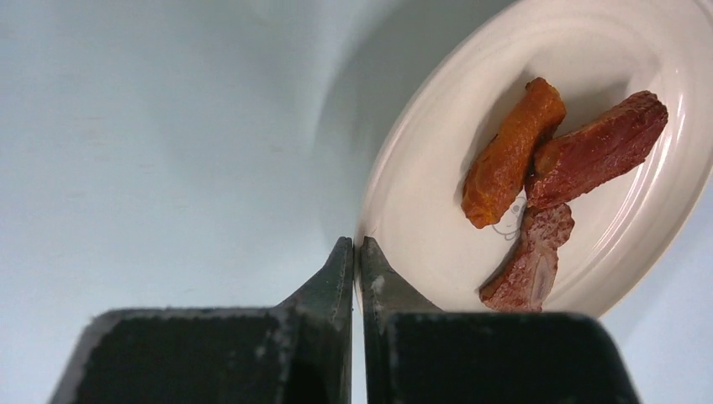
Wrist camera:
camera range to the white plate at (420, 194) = 0.16 meters
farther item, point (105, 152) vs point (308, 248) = Point (308, 248)
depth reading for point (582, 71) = 0.16 meters
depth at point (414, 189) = 0.16 meters
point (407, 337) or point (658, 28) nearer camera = Point (407, 337)
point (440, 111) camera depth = 0.15 meters
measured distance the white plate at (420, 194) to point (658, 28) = 0.13 meters
